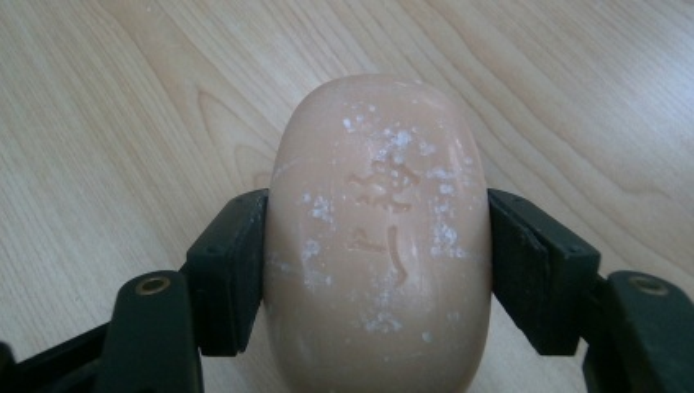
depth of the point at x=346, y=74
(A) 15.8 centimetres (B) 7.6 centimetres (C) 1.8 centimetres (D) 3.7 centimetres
A

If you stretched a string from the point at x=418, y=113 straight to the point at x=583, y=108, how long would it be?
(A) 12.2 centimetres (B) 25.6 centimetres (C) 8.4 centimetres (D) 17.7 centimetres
A

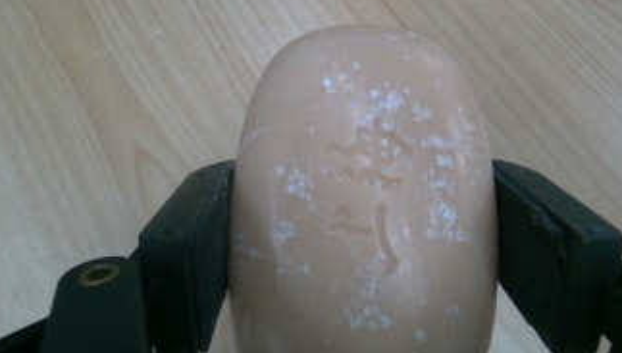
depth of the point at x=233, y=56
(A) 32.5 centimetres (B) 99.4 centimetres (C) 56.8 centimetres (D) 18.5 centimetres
D

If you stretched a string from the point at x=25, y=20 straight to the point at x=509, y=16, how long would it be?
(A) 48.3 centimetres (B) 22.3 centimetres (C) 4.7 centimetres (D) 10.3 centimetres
B

